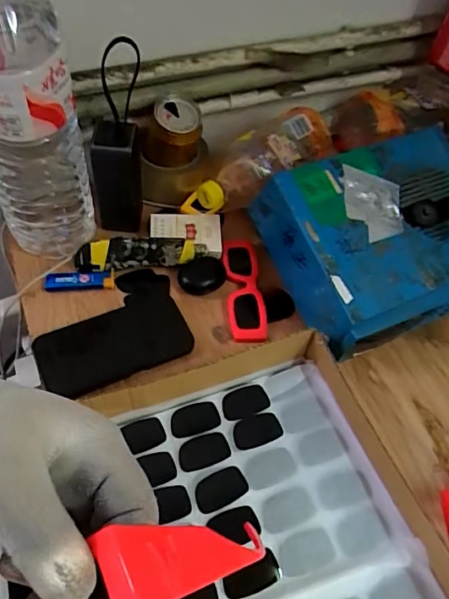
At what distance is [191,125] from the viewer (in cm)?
59.8

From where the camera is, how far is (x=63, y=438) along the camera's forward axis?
0.204m

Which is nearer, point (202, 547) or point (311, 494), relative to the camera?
point (202, 547)

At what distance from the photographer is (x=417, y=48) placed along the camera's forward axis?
2.439 feet

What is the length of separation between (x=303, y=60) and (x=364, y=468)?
20.88 inches

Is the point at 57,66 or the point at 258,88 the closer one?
the point at 57,66

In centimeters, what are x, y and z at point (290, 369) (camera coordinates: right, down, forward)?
(7.0, 7.6, 51.5)

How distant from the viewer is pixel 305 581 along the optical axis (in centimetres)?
39.6

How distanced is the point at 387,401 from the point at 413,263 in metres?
0.151

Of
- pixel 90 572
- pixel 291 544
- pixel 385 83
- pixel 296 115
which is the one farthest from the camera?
pixel 385 83

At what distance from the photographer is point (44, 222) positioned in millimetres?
549

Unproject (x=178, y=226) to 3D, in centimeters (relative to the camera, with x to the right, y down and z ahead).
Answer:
(-5.9, -9.2, 61.4)

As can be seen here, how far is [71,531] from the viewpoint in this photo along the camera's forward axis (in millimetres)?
181

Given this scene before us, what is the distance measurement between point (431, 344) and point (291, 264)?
202 millimetres

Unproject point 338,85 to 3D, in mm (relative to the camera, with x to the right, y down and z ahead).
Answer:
(169, -319, 749)

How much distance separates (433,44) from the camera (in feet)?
2.368

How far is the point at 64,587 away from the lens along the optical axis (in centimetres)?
16.9

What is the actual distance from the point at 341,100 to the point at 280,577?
67.9 cm

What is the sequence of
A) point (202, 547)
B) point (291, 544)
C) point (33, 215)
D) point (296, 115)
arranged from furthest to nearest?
point (296, 115)
point (33, 215)
point (291, 544)
point (202, 547)

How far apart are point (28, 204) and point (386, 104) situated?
51.8 centimetres

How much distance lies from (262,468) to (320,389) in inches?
4.34

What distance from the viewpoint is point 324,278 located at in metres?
0.495

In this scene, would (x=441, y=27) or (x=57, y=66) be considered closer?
(x=57, y=66)
